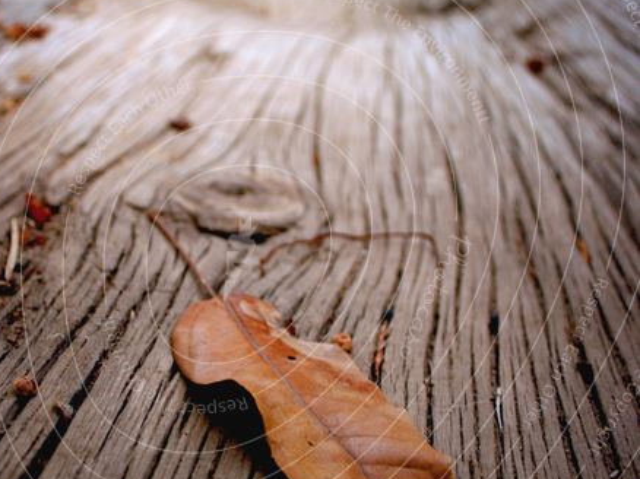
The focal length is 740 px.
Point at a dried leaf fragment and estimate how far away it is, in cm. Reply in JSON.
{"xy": [325, 422], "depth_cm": 11.8}
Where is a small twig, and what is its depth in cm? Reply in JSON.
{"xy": [351, 240], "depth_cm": 16.7}
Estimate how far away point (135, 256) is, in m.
0.154
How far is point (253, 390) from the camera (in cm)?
12.0
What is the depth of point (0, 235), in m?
0.154
